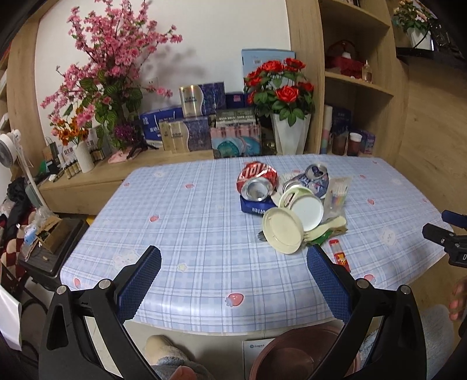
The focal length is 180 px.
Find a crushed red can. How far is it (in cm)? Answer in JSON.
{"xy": [253, 169], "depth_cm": 42.5}
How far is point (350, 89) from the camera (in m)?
0.771
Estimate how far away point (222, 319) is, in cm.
23.3
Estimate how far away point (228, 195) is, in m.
0.496
